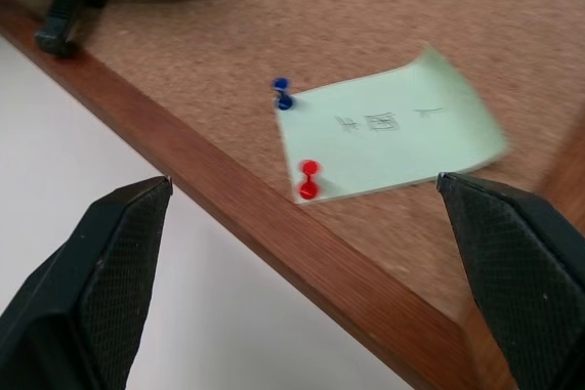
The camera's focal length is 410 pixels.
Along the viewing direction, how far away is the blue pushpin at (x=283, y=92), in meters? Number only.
0.158
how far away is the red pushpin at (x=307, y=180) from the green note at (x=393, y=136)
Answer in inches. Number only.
1.5
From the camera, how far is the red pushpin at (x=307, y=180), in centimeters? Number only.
13.8
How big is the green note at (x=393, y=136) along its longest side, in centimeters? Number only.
8.0
